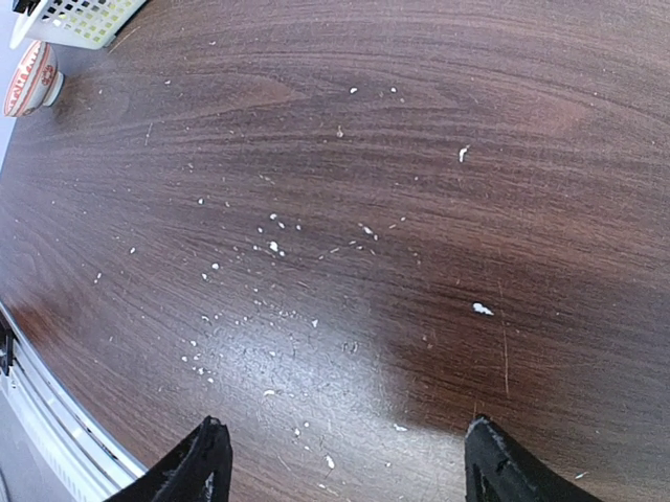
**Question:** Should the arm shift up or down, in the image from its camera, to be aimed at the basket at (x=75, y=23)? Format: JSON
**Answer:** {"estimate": "up"}

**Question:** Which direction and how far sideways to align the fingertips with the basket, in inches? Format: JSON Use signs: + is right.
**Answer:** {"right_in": -10.9}

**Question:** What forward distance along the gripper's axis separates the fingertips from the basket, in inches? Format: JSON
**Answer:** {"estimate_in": 10.0}

